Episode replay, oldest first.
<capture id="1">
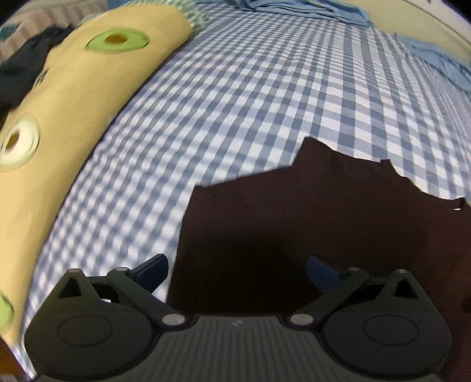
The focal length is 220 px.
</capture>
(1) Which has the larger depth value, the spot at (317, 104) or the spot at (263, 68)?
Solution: the spot at (263, 68)
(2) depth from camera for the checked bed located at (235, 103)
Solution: about 34 cm
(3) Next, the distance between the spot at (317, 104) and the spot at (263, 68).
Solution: about 15 cm
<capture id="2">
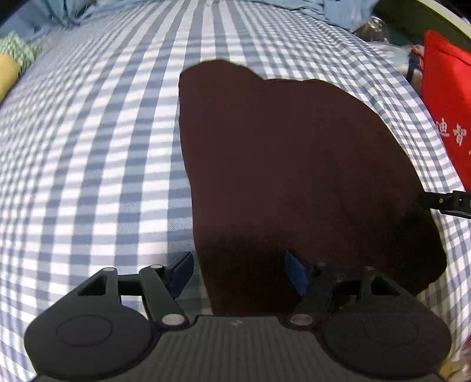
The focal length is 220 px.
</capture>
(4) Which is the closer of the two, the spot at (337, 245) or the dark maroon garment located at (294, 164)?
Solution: the spot at (337, 245)
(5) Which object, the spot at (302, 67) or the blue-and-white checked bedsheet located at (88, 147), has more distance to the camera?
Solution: the spot at (302, 67)
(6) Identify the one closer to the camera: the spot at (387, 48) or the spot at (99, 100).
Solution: the spot at (99, 100)
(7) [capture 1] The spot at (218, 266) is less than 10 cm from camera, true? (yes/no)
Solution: no
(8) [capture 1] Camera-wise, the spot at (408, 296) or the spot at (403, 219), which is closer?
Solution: the spot at (408, 296)
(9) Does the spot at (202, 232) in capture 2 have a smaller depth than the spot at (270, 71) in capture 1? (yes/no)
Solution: yes
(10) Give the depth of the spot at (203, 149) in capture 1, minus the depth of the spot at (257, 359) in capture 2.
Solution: 25 cm
